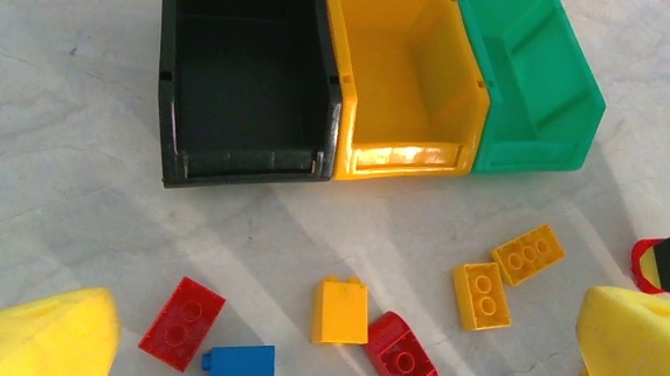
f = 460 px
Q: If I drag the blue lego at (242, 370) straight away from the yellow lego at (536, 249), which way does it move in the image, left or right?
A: Left
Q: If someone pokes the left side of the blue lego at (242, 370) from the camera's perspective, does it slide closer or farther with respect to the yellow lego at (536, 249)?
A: Closer
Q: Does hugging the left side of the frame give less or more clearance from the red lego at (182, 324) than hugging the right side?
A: Less
